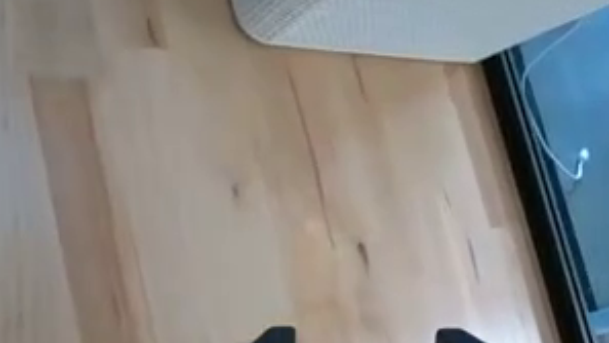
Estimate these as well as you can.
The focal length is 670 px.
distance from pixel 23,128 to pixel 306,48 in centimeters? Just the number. 21.3
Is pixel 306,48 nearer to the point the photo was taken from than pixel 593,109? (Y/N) Y.
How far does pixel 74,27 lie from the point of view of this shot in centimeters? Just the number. 37.8
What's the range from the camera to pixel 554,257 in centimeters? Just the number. 57.7
